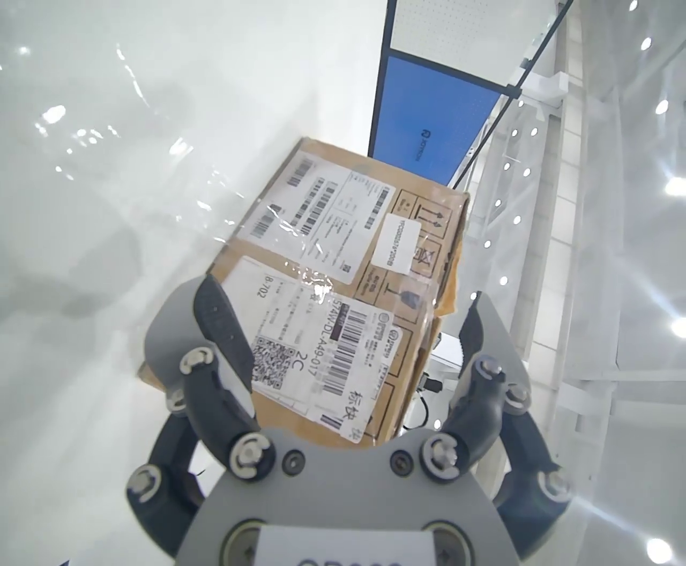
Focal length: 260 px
Q1. the small sticker at (395,241), width
(Unit: mm)
A1. 30 mm

Q2. Which is the closer of the two, the small sticker at (395,241) or the box at (415,349)?
A2. The box

Q3. Depth estimate for the white tag at (344,550), please. (Unit: mm)
A3. 45 mm

